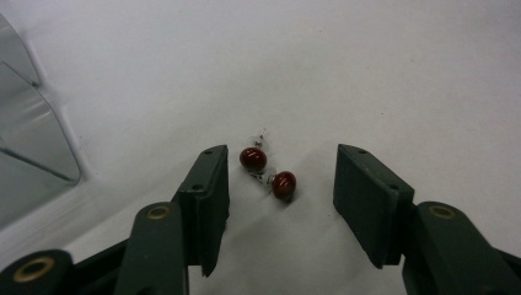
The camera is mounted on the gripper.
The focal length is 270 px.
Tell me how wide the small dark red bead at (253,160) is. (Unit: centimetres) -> approx. 1 centimetre
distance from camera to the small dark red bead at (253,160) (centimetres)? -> approx. 11 centimetres
